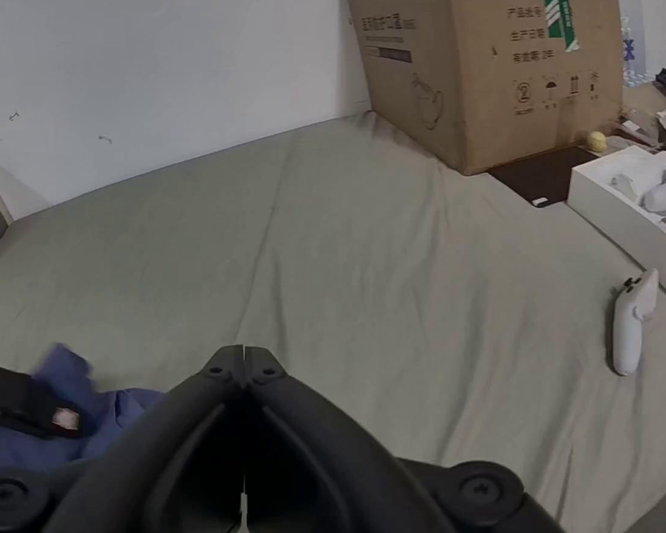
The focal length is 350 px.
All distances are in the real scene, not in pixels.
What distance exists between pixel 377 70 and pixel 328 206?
56.1 cm

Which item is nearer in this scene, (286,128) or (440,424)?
(440,424)

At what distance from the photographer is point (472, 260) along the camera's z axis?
45.7 cm

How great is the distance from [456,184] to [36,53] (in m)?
1.314

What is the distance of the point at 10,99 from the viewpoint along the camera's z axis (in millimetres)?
732

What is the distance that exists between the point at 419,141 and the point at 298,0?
58.3 cm

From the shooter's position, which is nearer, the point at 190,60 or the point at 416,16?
the point at 416,16

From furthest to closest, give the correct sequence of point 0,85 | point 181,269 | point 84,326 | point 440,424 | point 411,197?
point 0,85, point 411,197, point 181,269, point 84,326, point 440,424

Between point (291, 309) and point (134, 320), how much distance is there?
0.775 feet

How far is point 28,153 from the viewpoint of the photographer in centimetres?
87.1

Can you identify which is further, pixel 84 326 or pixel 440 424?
pixel 84 326

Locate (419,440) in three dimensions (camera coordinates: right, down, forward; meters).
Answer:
(0.085, 0.156, 0.289)

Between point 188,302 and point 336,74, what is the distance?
898mm

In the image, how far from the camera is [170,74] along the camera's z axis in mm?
880

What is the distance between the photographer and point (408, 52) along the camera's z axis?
67.8 cm

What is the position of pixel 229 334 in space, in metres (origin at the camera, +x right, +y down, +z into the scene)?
(-0.125, 0.088, 0.414)

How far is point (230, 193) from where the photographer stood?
752mm

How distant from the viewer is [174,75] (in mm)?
885

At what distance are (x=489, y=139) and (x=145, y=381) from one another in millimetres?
690

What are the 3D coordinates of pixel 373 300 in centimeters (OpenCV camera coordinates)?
(5.1, 4.2, 43.2)

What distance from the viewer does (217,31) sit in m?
0.840

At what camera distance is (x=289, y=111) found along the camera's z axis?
1049mm

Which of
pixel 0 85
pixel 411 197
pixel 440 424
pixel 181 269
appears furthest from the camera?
pixel 0 85
